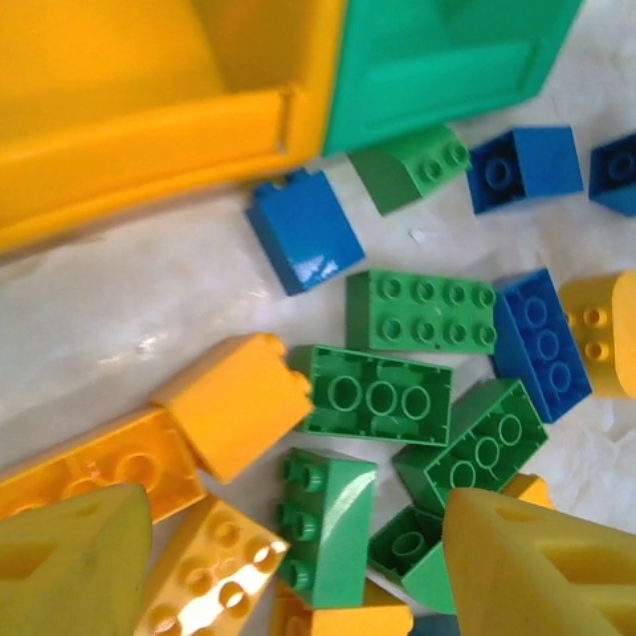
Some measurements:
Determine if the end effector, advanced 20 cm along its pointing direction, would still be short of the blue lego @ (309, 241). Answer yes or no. no
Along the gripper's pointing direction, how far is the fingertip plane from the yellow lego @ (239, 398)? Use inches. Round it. About 3 in.
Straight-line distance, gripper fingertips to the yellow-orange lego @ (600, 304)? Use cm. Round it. Roughly 22 cm.
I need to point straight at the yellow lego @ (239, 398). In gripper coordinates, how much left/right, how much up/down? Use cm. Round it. Aligning the claw with the yellow lego @ (239, 398) in the end effector's frame takes 2 cm to the left and 2 cm down.
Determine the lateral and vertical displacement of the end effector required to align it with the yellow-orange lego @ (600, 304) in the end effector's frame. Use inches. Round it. Move the gripper 6 in to the right and 1 in down.
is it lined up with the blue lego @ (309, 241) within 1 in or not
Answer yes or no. yes
